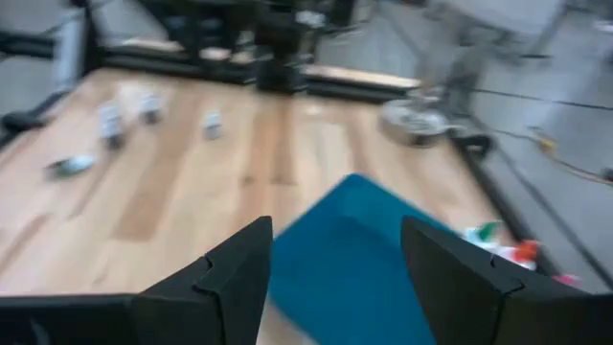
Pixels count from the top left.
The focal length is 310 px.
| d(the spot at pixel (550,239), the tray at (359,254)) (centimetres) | 191 |
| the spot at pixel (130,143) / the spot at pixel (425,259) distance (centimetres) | 49 |
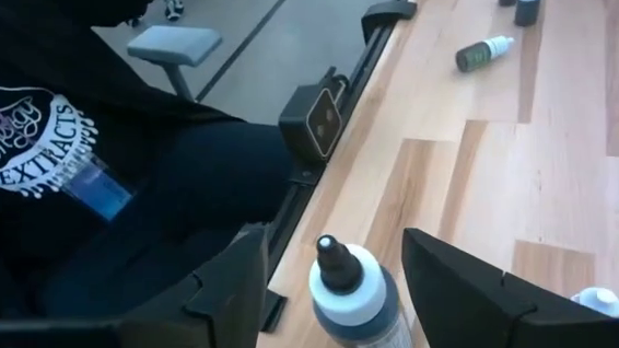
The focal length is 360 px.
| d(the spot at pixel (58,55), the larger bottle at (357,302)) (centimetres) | 65 |
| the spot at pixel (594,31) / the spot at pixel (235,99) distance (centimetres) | 181 |
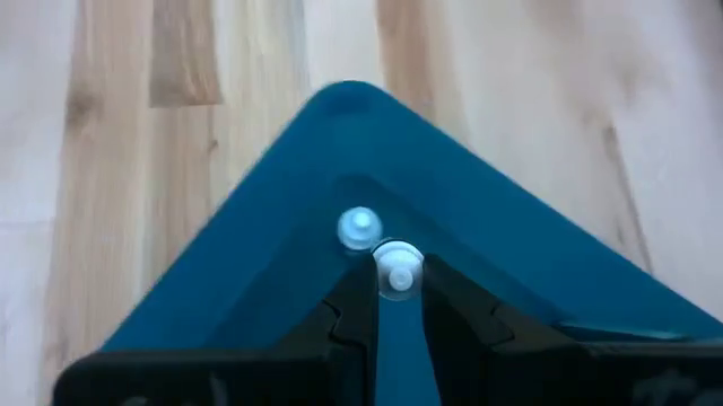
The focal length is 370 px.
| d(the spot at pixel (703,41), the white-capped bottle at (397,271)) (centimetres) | 27 |
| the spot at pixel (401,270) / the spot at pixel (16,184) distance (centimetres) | 21 |
